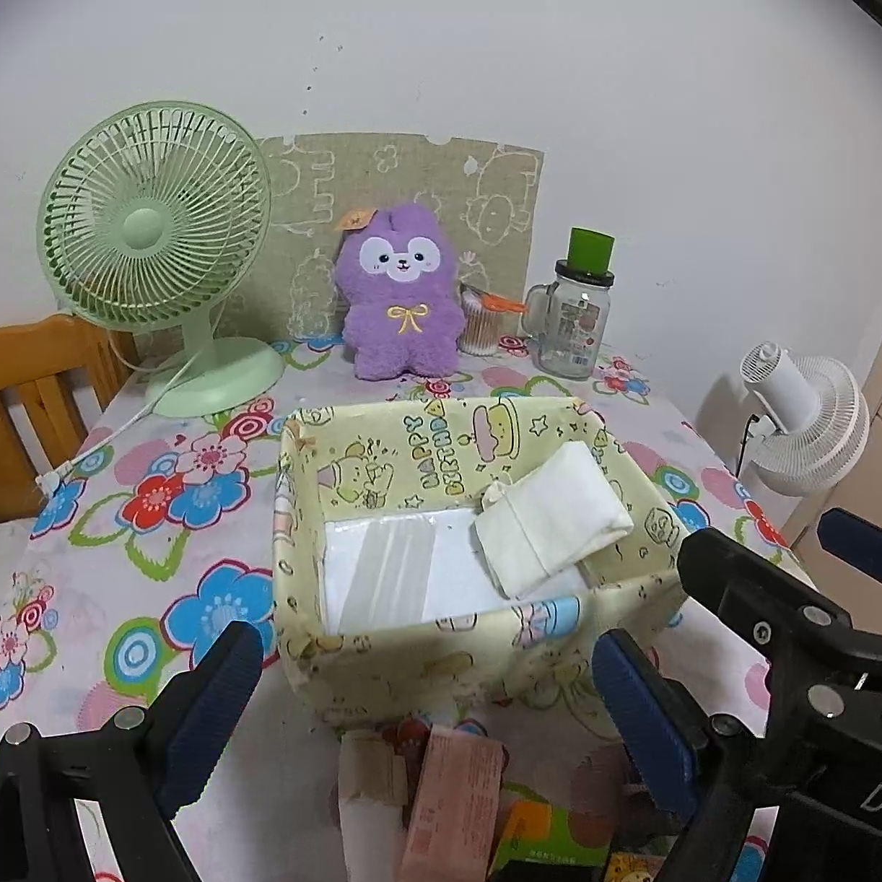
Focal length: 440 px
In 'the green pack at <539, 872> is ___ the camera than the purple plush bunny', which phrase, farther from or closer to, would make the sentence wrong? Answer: Farther from.
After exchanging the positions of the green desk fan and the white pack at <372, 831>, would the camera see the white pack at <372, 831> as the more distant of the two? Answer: Yes.
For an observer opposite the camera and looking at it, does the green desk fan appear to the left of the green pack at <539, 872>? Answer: No.
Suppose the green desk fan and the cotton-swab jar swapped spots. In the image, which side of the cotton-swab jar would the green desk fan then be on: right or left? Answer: Right.
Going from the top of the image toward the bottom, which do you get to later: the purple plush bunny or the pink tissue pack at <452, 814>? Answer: The pink tissue pack.
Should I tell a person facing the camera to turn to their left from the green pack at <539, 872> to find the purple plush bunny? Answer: No.
